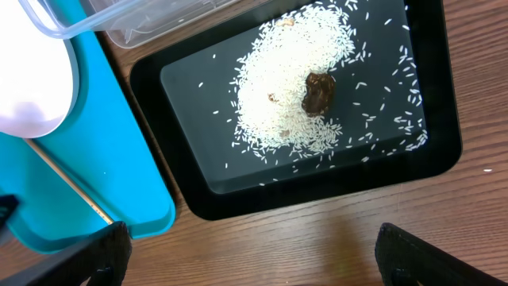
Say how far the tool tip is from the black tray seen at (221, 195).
234 millimeters
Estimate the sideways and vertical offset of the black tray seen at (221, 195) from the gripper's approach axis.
left by 40 millimeters, down by 124 millimeters
